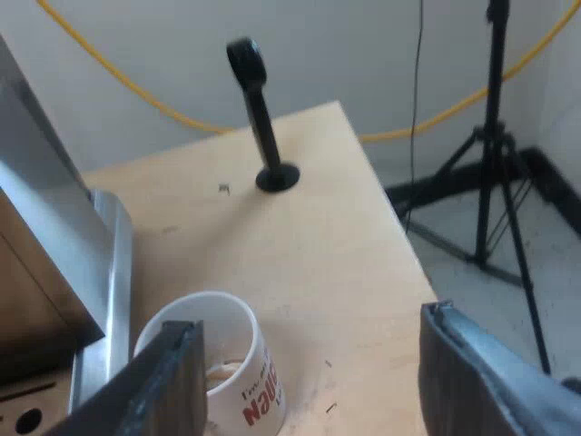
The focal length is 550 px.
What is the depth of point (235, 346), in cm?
42.0
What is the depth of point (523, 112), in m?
1.472
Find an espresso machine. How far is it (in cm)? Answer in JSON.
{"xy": [54, 245], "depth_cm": 38.6}
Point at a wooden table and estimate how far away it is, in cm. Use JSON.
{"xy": [318, 245], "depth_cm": 52.4}
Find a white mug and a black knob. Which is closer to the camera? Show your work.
White mug: at (238, 375), depth ≈ 33.3 cm
Black knob: at (260, 118), depth ≈ 54.1 cm
Depths: 33.3 < 54.1
Answer: white mug
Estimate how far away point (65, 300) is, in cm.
40.0
